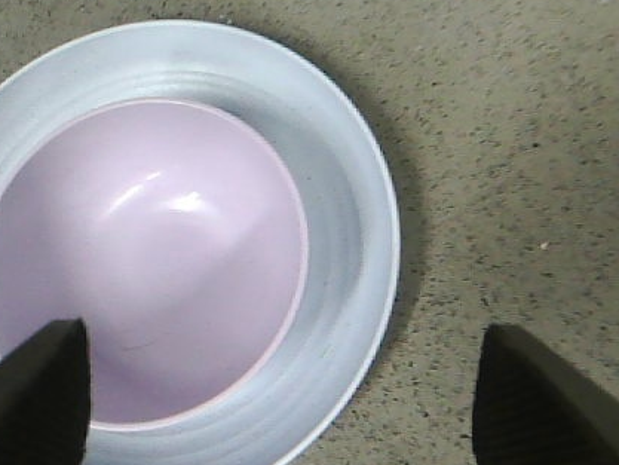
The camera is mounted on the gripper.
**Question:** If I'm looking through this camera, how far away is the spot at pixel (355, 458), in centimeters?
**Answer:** 32 centimeters, roughly.

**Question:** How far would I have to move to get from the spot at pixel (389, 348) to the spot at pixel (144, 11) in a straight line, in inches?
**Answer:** ~9 inches

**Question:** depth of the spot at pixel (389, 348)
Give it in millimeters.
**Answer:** 333 millimeters from the camera.

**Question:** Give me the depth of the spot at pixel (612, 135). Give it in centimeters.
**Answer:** Estimated at 36 centimeters.

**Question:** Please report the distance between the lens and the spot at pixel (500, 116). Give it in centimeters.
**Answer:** I'd estimate 36 centimeters.

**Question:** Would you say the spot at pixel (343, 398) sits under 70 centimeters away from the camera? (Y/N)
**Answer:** Y.

